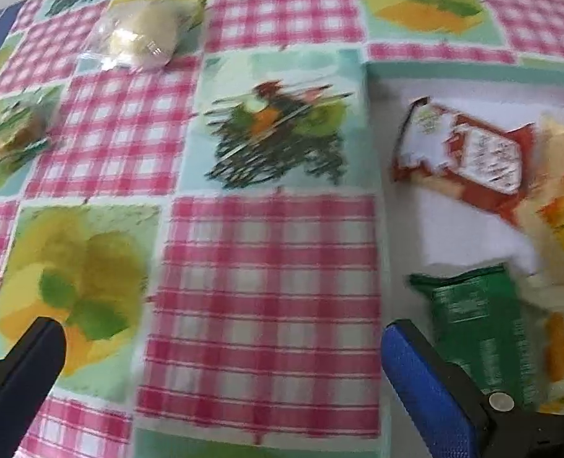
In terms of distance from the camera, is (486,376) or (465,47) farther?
(465,47)

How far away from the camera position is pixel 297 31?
0.263m

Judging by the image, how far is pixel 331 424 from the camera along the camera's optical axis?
158mm

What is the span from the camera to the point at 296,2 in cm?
27.9

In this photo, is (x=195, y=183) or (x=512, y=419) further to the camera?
(x=195, y=183)

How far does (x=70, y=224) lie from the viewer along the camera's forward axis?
216mm

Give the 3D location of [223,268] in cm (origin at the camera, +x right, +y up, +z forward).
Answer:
(-3.0, -2.1, 19.6)

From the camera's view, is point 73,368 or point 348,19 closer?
point 73,368

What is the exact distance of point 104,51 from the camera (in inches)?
9.29

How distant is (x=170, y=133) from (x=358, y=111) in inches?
4.84

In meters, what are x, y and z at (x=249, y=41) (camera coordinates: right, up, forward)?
(-0.021, 0.142, 0.265)

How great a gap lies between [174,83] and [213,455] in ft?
0.800

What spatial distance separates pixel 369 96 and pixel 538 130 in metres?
0.107

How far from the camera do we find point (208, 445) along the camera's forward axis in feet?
0.512

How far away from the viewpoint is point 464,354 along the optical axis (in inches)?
5.39

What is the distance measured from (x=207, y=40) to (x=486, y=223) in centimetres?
24.0

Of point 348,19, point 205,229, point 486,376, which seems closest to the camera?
point 486,376

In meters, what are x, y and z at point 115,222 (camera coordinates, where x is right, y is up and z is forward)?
(-0.100, 0.003, 0.213)

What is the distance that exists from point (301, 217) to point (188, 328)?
82 mm

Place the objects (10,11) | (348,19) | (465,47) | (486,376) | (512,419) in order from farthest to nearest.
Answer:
(10,11), (348,19), (465,47), (486,376), (512,419)

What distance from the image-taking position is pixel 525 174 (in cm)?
16.7

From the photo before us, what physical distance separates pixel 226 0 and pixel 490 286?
0.986 feet

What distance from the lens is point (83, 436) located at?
0.158 metres
